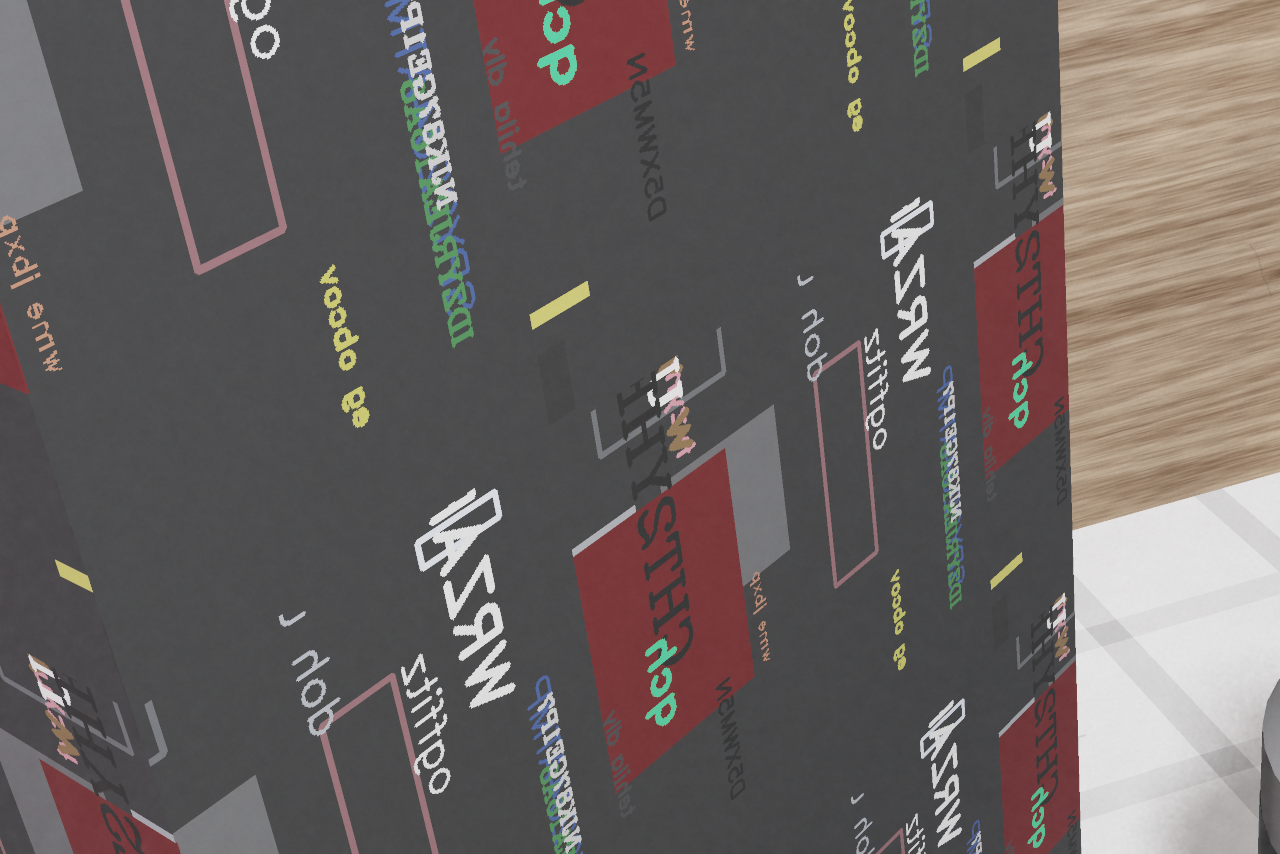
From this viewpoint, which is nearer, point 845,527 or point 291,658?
point 291,658

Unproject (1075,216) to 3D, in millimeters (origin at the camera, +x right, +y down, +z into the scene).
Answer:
(147, -71, 644)

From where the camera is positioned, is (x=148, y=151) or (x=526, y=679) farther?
(x=526, y=679)

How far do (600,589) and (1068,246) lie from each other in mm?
430

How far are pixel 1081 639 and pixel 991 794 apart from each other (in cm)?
12.1

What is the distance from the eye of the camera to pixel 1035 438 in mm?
338

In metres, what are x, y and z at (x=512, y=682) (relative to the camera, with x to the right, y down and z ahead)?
(-0.016, 0.033, 0.246)

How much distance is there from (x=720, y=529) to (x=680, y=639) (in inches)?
0.66

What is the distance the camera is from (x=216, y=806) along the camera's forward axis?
0.21 metres

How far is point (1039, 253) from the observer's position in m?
0.32

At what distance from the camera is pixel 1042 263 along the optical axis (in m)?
0.33

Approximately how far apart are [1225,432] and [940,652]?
1.343ft

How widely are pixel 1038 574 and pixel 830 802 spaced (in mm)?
66

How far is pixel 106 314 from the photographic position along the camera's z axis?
0.611ft

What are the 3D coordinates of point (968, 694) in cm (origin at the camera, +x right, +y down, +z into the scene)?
(5.9, 4.8, 34.2)

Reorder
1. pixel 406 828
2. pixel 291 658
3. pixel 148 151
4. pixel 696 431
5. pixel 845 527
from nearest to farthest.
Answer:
pixel 148 151, pixel 291 658, pixel 406 828, pixel 696 431, pixel 845 527

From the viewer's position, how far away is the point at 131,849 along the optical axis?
0.22 m

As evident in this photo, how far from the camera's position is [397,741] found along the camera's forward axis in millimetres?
232

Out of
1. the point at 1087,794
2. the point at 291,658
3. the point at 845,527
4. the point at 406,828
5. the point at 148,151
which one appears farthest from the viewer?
the point at 1087,794

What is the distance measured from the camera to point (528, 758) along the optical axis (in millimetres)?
252

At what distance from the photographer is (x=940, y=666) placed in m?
0.33

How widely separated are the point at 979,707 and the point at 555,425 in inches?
5.44

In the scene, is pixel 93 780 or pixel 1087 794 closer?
pixel 93 780
